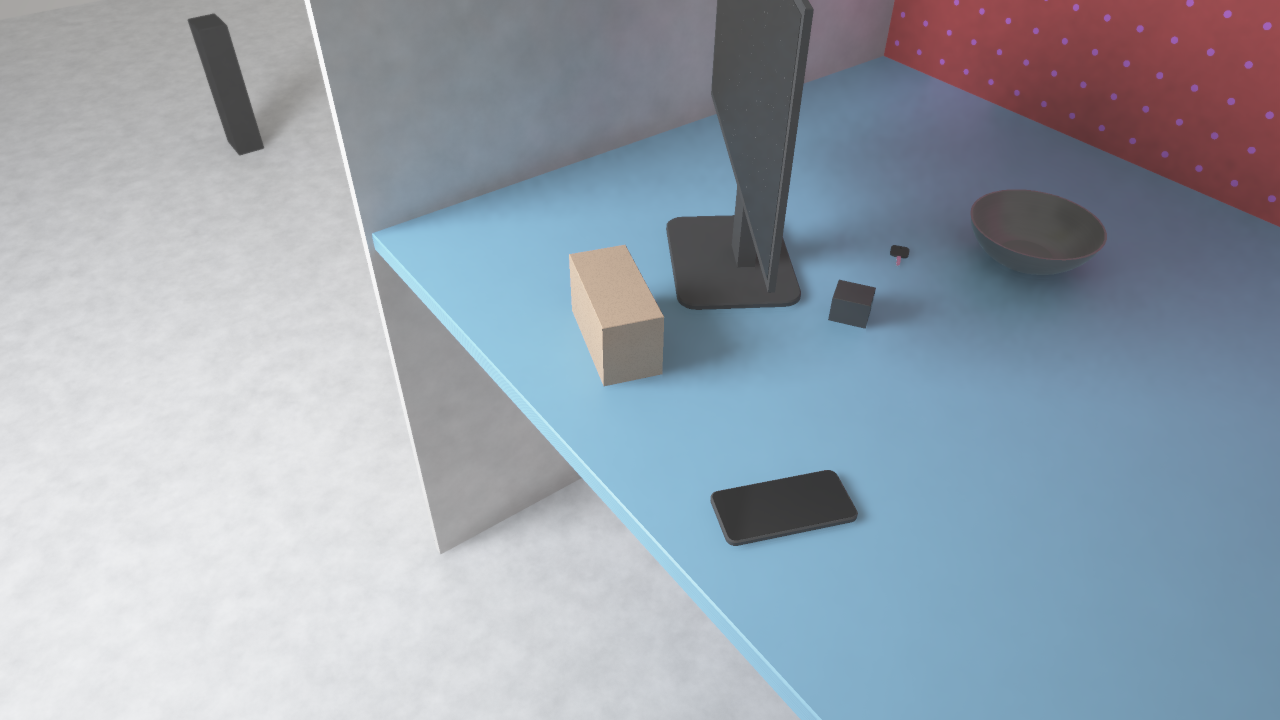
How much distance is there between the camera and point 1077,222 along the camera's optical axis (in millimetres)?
1281

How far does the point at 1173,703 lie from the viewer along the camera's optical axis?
0.77m

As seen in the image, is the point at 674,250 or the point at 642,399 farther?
the point at 674,250

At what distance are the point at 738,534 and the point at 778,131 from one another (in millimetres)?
413

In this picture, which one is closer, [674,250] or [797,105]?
[797,105]

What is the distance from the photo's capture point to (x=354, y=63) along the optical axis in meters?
1.16

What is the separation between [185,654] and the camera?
1.66 m

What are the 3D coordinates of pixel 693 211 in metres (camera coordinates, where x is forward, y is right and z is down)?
(1.368, 0.083, -0.231)

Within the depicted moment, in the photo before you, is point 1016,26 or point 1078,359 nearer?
point 1078,359

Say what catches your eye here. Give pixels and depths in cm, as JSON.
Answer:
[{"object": "monitor", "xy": [758, 157], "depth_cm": 100.8}, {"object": "phone", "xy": [782, 507], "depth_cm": 92.1}]

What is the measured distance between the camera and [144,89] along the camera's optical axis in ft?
11.41

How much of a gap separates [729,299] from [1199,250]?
2.359 feet

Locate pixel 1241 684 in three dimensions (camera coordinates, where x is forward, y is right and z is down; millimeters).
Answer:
(786, 537, 290)

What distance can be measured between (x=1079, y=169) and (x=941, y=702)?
41.38 inches

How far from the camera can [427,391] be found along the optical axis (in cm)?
155.9

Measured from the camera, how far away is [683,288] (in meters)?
1.20

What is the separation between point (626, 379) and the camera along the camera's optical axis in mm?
1072

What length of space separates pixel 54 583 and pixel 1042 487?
1.84 metres
